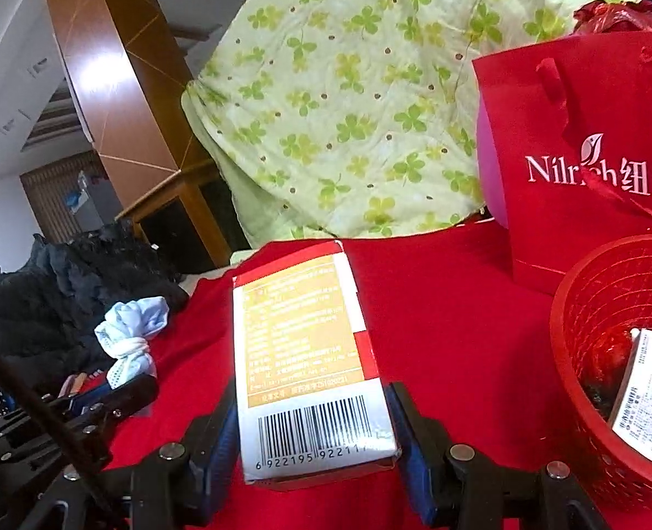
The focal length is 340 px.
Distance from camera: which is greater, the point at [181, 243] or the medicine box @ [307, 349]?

the point at [181, 243]

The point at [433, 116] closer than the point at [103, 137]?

yes

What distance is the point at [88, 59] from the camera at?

953 millimeters

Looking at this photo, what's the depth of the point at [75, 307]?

753 millimeters

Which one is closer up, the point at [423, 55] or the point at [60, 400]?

the point at [60, 400]

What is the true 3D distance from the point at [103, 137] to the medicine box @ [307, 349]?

1468 millimeters

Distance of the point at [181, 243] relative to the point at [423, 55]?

1076 millimeters

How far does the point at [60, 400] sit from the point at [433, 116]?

1080 millimeters

